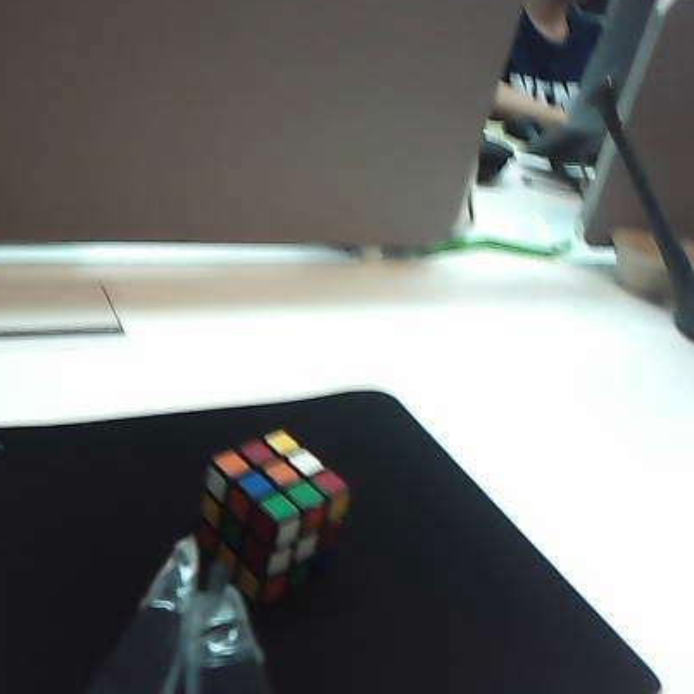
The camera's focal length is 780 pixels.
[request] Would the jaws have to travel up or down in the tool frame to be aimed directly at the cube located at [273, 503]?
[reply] Down
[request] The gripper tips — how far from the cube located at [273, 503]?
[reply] Roughly 31.9 cm
